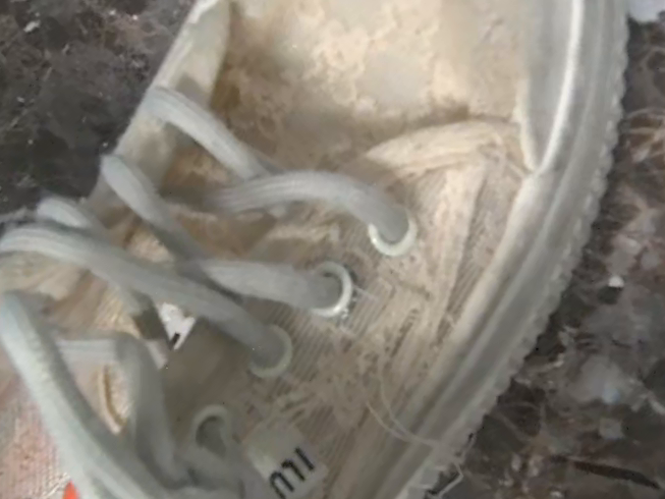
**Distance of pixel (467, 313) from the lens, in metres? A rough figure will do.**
~0.13 m

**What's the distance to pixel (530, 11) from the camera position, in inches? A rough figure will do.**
~5 in

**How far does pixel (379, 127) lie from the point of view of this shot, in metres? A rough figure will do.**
~0.14 m

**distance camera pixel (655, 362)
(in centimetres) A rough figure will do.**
~16 cm

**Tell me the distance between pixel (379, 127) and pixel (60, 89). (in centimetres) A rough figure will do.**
~12 cm

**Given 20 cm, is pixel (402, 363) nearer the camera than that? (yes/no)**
yes

